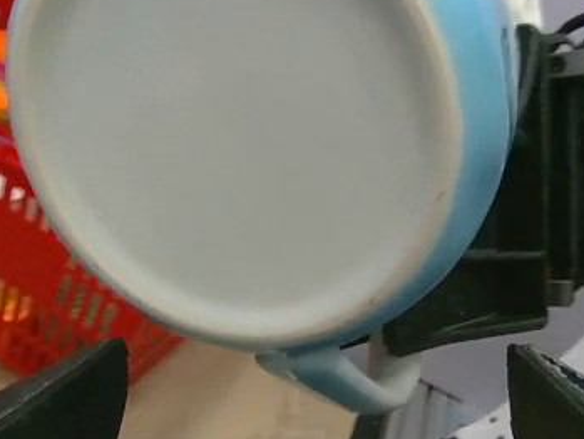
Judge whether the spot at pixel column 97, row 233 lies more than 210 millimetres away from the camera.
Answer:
no
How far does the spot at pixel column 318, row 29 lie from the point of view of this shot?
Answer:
about 90 millimetres
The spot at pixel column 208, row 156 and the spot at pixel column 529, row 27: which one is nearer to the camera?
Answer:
the spot at pixel column 208, row 156
